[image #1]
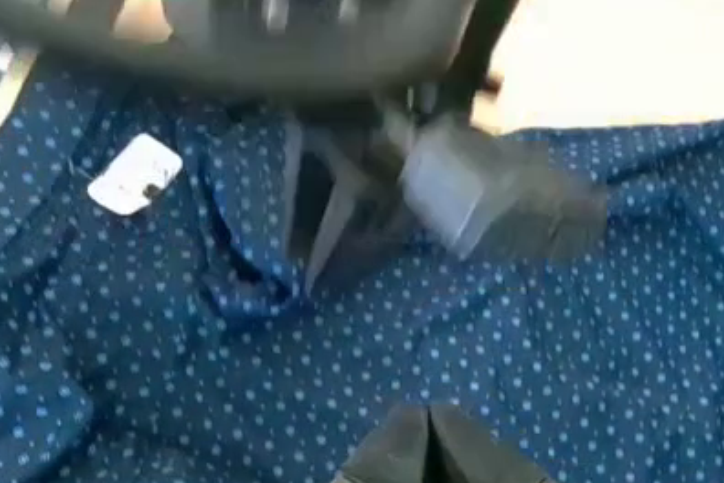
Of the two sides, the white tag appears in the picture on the left.
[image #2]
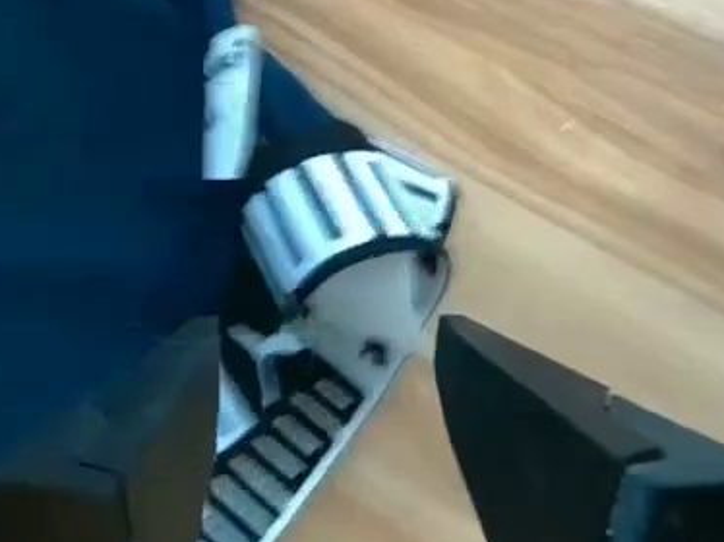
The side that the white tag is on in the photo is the left.
